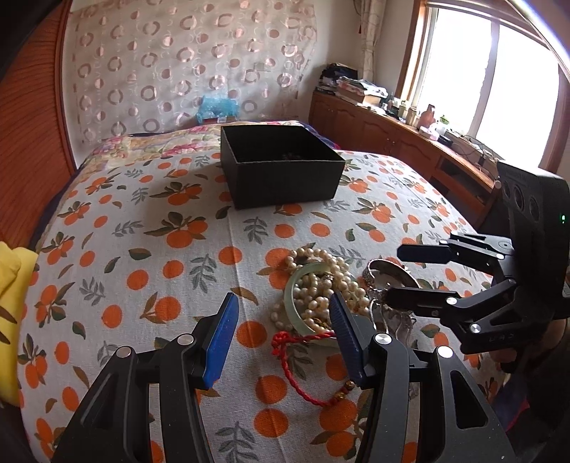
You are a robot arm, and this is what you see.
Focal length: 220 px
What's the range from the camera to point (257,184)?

21.6 cm

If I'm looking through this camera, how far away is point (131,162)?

85.3 cm

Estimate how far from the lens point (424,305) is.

11.9 cm

